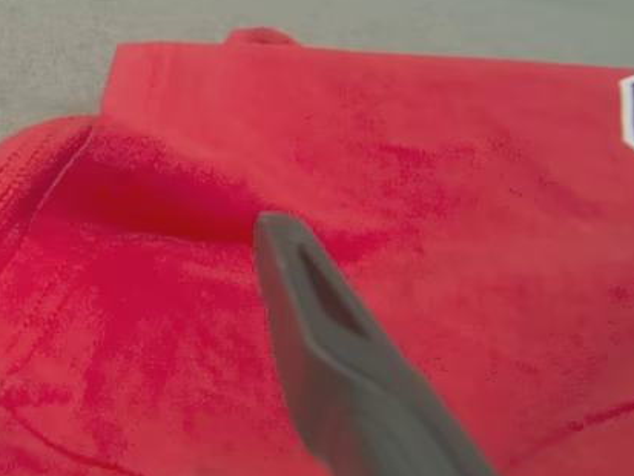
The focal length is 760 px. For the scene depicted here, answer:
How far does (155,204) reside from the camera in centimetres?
18.2

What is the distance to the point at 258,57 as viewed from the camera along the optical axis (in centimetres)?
21.8

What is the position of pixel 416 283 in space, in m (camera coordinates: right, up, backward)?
(0.021, -0.010, -0.183)

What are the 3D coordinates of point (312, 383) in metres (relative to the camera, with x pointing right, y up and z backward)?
(-0.001, -0.015, -0.086)

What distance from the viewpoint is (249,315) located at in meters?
0.17

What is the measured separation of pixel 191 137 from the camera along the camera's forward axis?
189 millimetres

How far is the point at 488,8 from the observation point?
1.316 feet

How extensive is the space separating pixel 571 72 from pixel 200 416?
0.15 m

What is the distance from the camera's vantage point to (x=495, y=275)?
0.603 ft

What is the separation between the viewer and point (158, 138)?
17.9 cm

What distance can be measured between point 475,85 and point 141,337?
0.394ft

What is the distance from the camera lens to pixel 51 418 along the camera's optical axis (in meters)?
0.15

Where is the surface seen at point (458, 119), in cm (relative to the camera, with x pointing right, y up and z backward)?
(3.7, 3.3, -22.1)

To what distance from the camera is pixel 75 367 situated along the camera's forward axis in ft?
0.52
